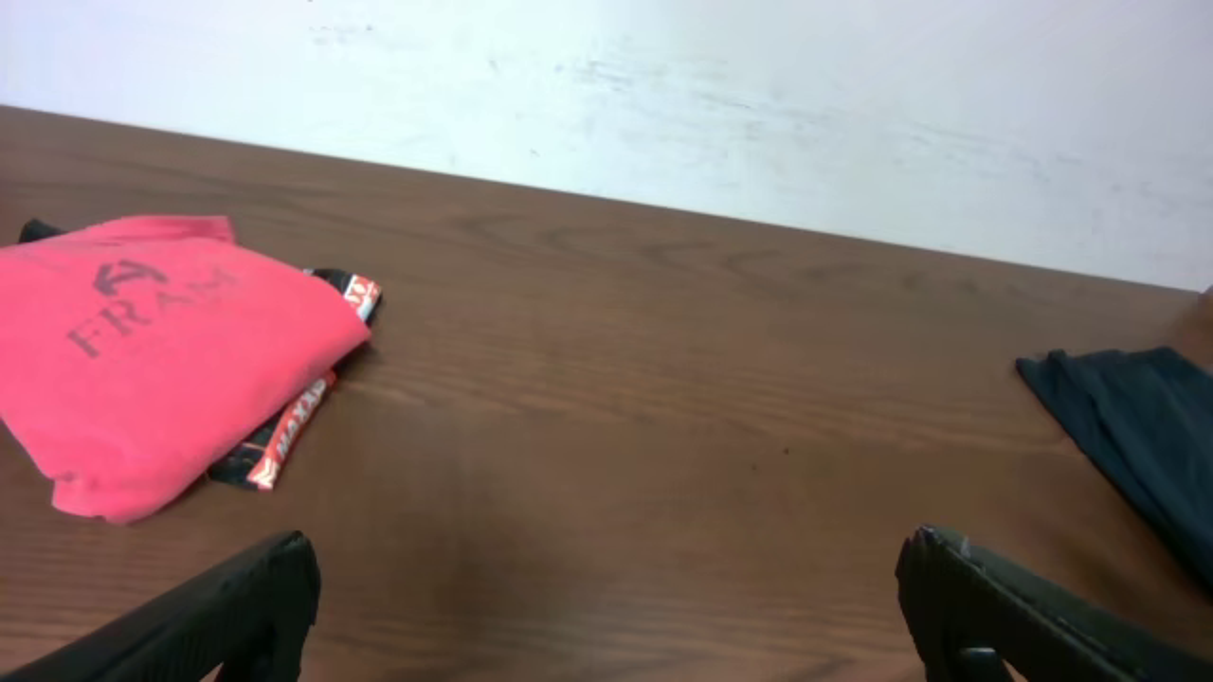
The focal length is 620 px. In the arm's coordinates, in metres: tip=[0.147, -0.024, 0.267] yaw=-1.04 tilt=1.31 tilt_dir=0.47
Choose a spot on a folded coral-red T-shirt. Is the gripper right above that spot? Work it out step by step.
Folded coral-red T-shirt: pixel (141, 351)
Spot straight below the gripper: below the image
Error right in the image: about -0.228 m
Error up in the image: about 0.209 m
Image right, in the arm's axes = (cos(yaw), sin(yaw)) = (cos(-1.04), sin(-1.04)) = (0.506, -0.862)
Image up, in the arm's axes = (-sin(yaw), cos(yaw)) = (0.862, 0.506)
Move = error right * image right + error up * image up = -0.228 * (0.506, -0.862) + 0.209 * (0.862, 0.506) = (0.065, 0.302) m
New position = tip + move = (0.147, -0.024) + (0.065, 0.302) = (0.212, 0.278) m
Distance to move = sqrt(0.065^2 + 0.302^2) = 0.309 m
Lined up (within 0.02 m)? 0.309 >= 0.02, so no
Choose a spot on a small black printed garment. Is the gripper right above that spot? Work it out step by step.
Small black printed garment: pixel (239, 461)
Spot straight below the gripper: below the image
Error right in the image: about -0.174 m
Error up in the image: about 0.187 m
Image right, in the arm's axes = (cos(yaw), sin(yaw)) = (cos(-1.04), sin(-1.04)) = (0.506, -0.862)
Image up, in the arm's axes = (-sin(yaw), cos(yaw)) = (0.862, 0.506)
Move = error right * image right + error up * image up = -0.174 * (0.506, -0.862) + 0.187 * (0.862, 0.506) = (0.073, 0.245) m
New position = tip + move = (0.147, -0.024) + (0.073, 0.245) = (0.220, 0.221) m
Distance to move = sqrt(0.073^2 + 0.245^2) = 0.256 m
Lined up (within 0.02 m)? 0.256 >= 0.02, so no
